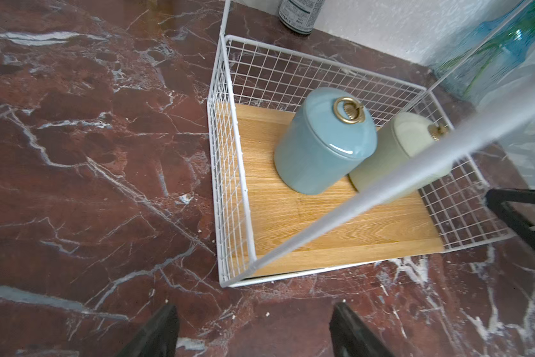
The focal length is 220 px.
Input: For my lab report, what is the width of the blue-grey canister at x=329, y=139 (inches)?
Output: Somewhere near 2.7in.
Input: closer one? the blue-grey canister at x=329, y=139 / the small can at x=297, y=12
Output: The blue-grey canister sits closer.
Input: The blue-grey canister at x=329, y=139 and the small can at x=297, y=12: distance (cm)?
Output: Close to 33.8cm.
